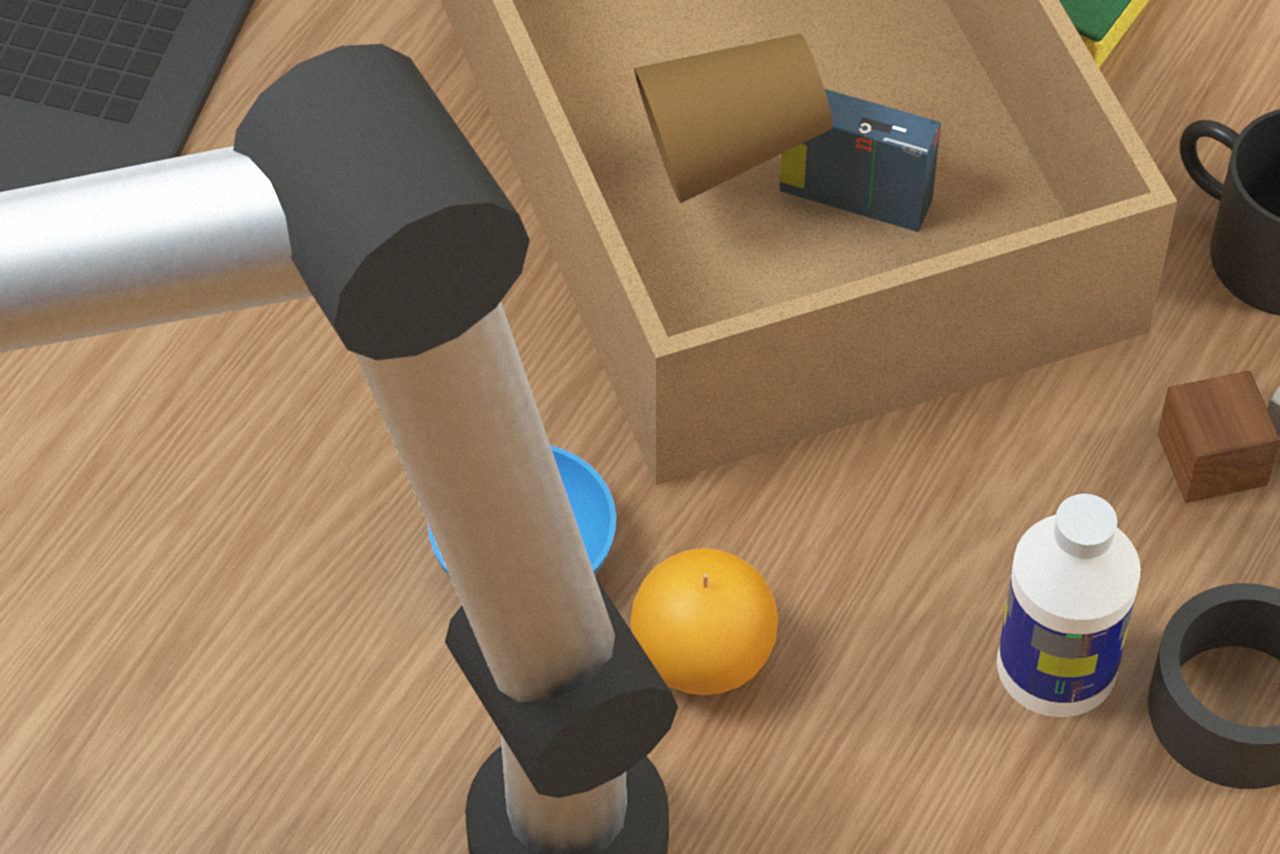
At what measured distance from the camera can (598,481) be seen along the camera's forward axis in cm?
174.7

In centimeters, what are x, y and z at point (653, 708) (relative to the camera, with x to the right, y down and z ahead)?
(0.6, 13.1, 150.4)

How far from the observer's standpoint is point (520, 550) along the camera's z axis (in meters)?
1.36

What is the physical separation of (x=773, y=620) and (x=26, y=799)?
15.68 inches

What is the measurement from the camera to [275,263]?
1.17 metres

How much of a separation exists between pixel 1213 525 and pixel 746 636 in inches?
11.23

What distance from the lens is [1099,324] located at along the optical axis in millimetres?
1821

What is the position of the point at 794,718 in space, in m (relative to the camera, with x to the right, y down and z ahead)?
(0.081, 0.153, 1.705)

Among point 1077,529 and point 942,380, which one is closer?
point 1077,529

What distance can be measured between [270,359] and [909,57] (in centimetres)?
43.4

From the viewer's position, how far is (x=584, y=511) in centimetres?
176.3

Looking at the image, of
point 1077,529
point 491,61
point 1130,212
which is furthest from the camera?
point 491,61

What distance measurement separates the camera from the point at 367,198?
1136mm

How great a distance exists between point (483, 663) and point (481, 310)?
353 mm

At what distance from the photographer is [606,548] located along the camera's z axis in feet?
5.65

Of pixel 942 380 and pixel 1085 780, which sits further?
pixel 942 380

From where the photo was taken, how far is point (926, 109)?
1.94 meters
